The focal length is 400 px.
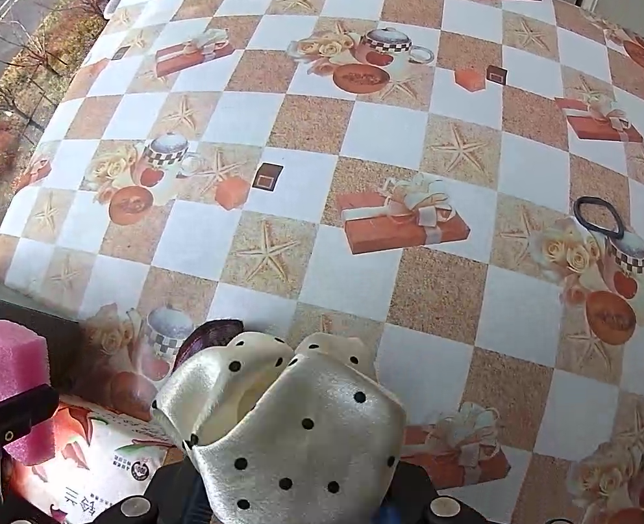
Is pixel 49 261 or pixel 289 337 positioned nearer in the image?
pixel 289 337

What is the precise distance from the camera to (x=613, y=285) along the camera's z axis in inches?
10.33

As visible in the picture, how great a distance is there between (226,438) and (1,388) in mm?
156

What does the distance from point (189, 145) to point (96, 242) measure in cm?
12.6

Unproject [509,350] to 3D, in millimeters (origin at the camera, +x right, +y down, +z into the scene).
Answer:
(135, 58, 260)

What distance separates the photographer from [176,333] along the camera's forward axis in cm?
29.6

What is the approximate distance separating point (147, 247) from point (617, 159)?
43.8cm

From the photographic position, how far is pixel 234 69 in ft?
1.242

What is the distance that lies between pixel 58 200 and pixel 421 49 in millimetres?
407

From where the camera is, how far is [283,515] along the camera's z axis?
0.072 metres

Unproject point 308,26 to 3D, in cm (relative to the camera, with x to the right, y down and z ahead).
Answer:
(-1.0, -25.9, 38.6)

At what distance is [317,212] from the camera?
0.312 metres

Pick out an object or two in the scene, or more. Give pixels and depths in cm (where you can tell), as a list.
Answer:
- black hair tie (598, 215)
- cream polka-dot scrunchie (287, 436): 7.9 cm

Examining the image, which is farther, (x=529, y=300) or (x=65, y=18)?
(x=65, y=18)

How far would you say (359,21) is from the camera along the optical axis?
380mm

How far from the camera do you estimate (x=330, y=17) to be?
387mm

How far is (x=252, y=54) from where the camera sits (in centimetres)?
38.2
